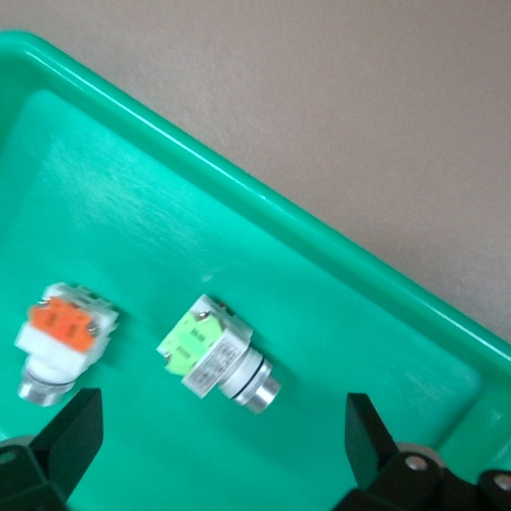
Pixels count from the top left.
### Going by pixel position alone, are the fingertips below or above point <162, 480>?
Above.

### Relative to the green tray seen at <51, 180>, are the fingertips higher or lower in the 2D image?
Lower.

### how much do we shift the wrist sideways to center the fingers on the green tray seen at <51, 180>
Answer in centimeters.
10.1 cm left.

